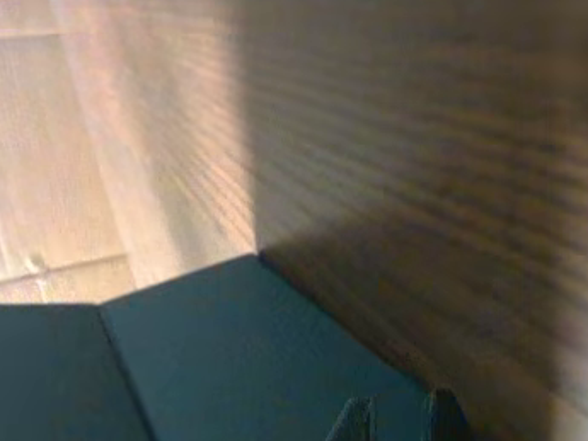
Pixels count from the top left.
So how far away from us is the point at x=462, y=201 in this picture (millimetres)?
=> Close to 134 millimetres.
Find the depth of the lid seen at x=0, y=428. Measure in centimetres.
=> 19.1 centimetres, roughly.
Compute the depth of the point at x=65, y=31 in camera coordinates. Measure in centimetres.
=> I'd estimate 81.0 centimetres.
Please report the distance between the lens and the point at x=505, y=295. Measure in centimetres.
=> 12.9 centimetres from the camera.
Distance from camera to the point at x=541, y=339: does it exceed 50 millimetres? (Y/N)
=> Y
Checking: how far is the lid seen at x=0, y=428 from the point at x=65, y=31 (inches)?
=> Close to 28.8 inches.
